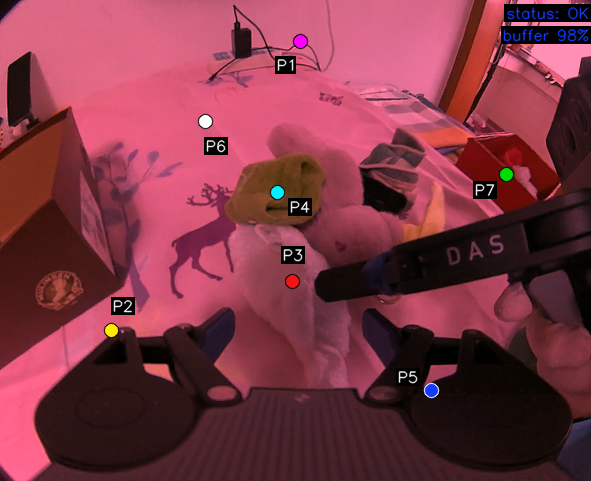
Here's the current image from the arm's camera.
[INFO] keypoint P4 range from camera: 6.9 in.
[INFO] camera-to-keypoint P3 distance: 6.2 in.
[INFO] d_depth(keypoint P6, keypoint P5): 12.0 in.
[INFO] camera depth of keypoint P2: 7.0 in.
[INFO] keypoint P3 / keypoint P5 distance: 4.3 in.
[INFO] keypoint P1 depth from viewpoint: 24.6 in.
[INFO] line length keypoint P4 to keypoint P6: 10.8 in.
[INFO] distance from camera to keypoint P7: 15.1 in.
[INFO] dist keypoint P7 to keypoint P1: 24.9 in.
